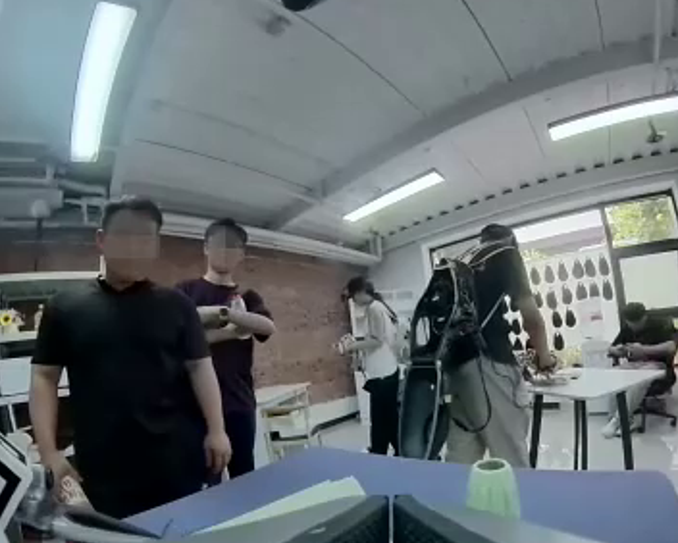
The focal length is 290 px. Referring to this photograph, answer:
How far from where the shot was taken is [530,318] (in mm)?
1016

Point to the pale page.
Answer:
(286, 507)

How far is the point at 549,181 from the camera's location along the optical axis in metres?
3.29

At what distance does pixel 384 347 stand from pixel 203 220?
2534 millimetres

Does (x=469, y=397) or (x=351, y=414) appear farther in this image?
(x=351, y=414)

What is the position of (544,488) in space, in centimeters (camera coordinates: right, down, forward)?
(30.3, 31.2, 28.4)

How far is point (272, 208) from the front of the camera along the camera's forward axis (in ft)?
12.98

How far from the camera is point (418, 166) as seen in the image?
323.6 centimetres

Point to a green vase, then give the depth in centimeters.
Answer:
(492, 486), 18.9 centimeters

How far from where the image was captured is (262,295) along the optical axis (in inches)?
159.02

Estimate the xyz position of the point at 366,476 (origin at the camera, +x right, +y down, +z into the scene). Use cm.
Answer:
(4.2, 39.3, 47.0)

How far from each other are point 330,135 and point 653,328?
3.54m

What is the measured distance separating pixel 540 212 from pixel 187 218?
439.3 cm

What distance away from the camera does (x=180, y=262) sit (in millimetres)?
3355

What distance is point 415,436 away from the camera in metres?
1.03

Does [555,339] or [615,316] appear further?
[555,339]

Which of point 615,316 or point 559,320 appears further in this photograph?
point 559,320

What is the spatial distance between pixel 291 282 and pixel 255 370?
1.39 meters

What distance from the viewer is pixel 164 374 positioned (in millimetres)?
801
